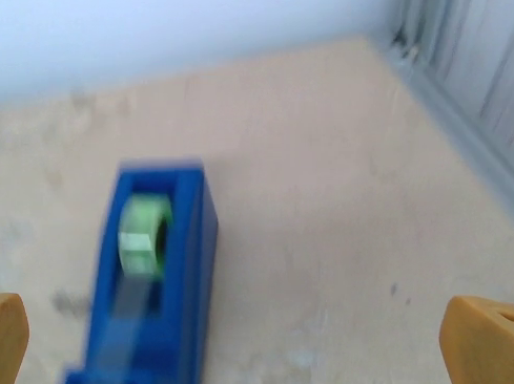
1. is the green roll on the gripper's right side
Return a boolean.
False
